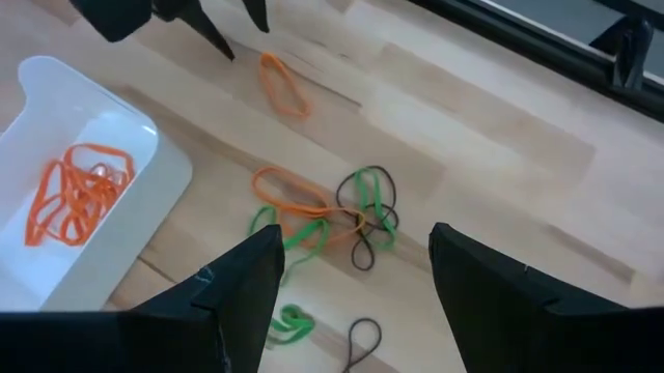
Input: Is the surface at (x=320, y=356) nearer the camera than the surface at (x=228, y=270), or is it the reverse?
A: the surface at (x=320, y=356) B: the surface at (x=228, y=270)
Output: B
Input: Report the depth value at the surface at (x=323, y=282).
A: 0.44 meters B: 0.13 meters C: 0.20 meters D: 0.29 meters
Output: D
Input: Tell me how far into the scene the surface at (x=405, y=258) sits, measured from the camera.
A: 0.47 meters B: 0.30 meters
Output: B
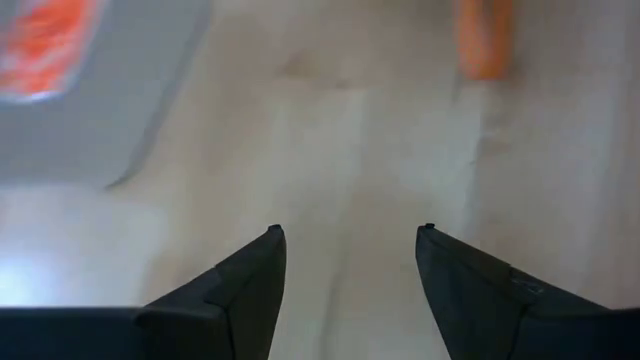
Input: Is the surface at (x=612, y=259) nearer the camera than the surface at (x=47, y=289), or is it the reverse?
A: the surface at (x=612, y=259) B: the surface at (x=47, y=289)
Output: A
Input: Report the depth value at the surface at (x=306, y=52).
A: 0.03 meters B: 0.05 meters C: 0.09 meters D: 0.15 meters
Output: D
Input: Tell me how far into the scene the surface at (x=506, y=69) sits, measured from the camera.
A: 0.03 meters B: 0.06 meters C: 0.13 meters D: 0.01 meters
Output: C
